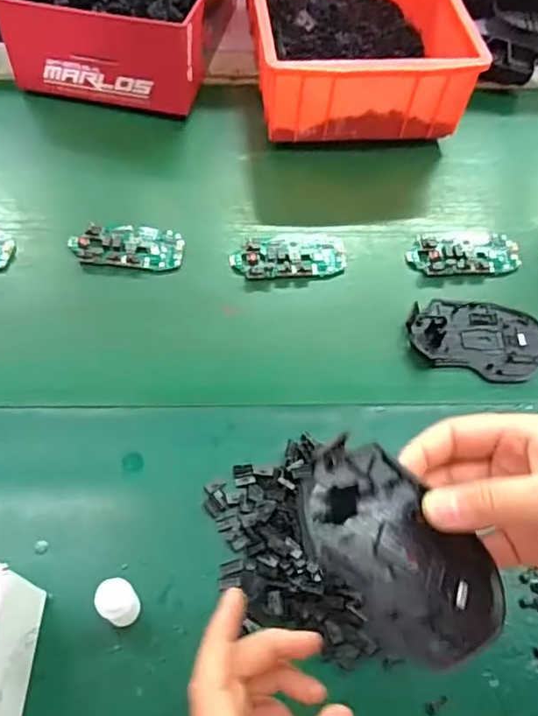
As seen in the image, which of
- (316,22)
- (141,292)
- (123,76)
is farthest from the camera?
(316,22)

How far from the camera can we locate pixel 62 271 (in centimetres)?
50.3

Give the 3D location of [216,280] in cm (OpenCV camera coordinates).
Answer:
(-4.6, -6.7, 51.2)

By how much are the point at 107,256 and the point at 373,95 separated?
29.0 centimetres

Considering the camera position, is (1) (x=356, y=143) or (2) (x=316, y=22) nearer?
(1) (x=356, y=143)

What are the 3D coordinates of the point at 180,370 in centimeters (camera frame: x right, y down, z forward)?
(-7.7, 1.2, 50.2)

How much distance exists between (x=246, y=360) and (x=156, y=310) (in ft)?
0.294

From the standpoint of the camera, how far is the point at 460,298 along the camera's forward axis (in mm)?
523

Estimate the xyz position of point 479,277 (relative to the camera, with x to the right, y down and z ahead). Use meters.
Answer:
(0.187, -0.071, 0.538)

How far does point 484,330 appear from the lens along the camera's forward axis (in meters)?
0.499

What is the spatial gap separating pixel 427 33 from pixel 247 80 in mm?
198

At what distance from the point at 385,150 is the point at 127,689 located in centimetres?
53.8

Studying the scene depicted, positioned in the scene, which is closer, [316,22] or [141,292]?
[141,292]

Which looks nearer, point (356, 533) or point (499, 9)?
point (356, 533)

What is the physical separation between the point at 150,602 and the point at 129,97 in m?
0.485

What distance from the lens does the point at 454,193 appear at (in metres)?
0.594

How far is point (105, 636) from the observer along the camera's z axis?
34.7 centimetres

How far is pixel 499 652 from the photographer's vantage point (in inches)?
14.36

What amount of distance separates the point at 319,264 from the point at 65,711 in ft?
1.251

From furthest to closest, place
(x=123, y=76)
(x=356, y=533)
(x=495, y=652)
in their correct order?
(x=123, y=76)
(x=495, y=652)
(x=356, y=533)

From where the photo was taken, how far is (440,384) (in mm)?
469

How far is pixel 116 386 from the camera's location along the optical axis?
496 millimetres

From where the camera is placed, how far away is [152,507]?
39.3cm
